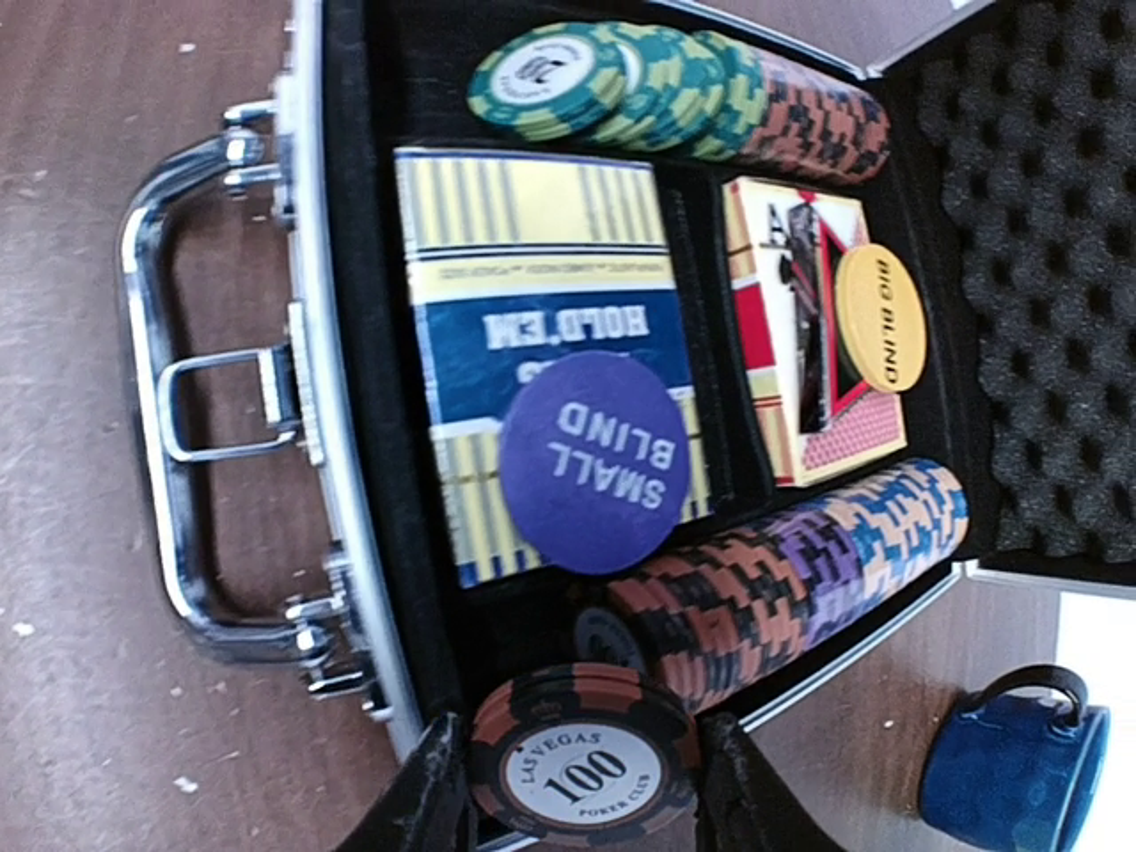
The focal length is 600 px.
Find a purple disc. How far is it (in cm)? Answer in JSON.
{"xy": [593, 433], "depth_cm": 12.4}
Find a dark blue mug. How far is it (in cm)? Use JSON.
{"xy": [1016, 762], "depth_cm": 19.8}
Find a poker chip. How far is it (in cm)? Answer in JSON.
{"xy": [554, 80], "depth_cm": 12.8}
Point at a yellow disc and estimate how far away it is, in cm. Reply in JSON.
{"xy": [881, 320], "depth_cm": 16.6}
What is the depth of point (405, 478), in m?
0.10
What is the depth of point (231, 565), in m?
0.11
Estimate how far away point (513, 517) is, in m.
0.12
